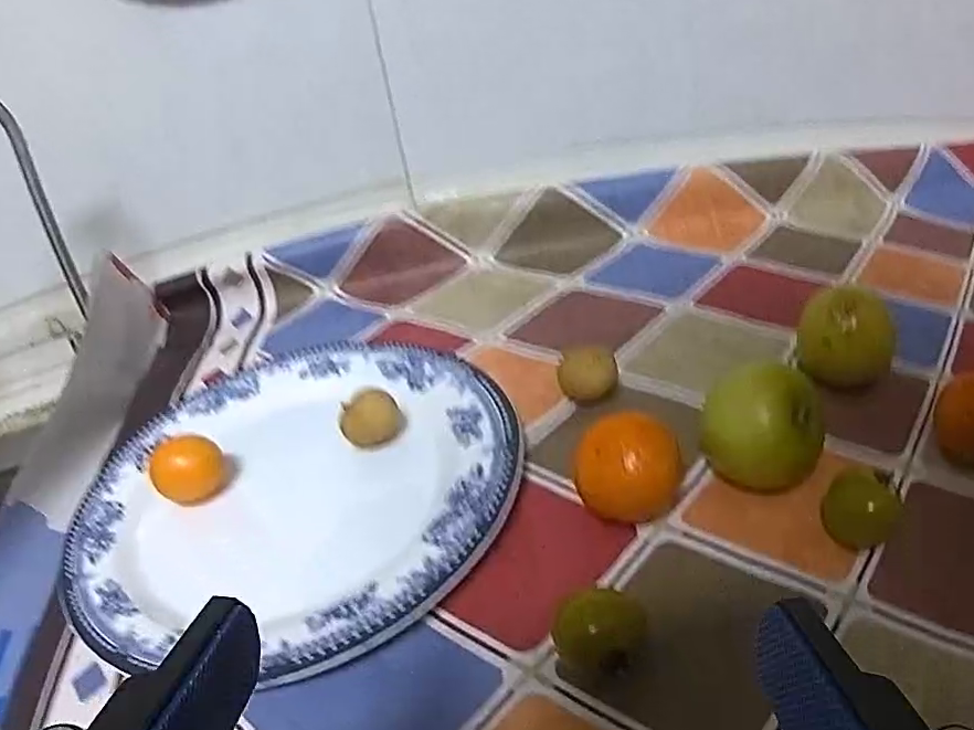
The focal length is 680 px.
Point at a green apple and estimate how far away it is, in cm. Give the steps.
Location: (763, 413)
Endpoints: (761, 362), (761, 490)
Apparent span = 490 − 362 = 128 px
True span ≈ 4.7 cm
Depth = focal length × true span / apparent span = 680 × 4.7 / 128 = 25.0 cm
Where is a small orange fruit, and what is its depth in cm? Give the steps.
Location: (627, 458)
Endpoints: (573, 467), (683, 467)
Apparent span = 683 − 573 = 110 px
True span ≈ 3.9 cm
Depth = focal length × true span / apparent span = 680 × 3.9 / 110 = 24.1 cm
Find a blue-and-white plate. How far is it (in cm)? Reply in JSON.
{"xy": [334, 538], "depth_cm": 26.5}
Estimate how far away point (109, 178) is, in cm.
41.3
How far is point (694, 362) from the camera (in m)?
0.330
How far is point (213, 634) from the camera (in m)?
0.093
